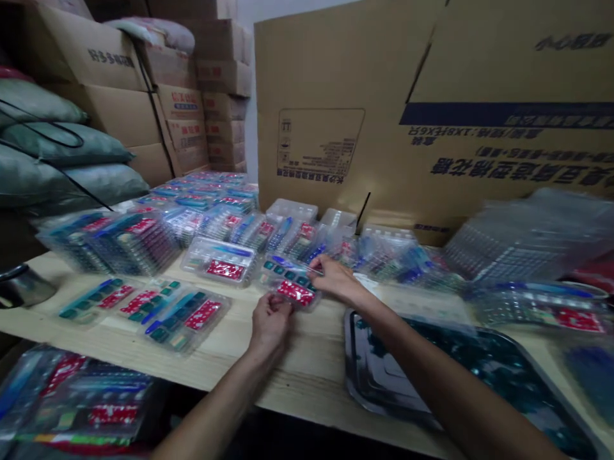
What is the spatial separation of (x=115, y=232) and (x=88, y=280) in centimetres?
24.4

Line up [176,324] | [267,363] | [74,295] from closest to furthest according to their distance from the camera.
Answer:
1. [267,363]
2. [176,324]
3. [74,295]

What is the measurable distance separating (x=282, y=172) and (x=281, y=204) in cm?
15.5

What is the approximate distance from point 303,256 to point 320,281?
0.198 m

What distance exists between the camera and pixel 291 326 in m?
0.420

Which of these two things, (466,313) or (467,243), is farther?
(467,243)

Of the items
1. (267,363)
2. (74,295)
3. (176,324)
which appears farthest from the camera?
(74,295)

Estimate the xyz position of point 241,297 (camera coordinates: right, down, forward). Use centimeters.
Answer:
(-15.8, 21.4, 46.2)

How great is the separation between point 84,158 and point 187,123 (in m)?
0.963

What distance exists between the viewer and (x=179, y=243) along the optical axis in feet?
1.903

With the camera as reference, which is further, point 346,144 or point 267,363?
point 346,144

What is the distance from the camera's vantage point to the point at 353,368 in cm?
35.6

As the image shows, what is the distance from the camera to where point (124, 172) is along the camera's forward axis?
91.8 cm

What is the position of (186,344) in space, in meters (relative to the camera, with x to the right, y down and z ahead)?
(-0.216, 0.273, 0.327)

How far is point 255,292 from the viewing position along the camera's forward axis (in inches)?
18.98

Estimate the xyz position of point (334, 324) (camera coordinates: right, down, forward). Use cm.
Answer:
(5.3, 25.7, 43.0)

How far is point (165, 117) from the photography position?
4.003ft

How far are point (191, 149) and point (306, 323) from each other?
190.5 centimetres

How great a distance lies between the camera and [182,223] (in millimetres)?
595

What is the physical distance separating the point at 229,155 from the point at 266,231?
5.788 ft

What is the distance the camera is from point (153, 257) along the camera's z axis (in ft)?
1.531

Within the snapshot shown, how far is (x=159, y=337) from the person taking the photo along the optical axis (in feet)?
1.073
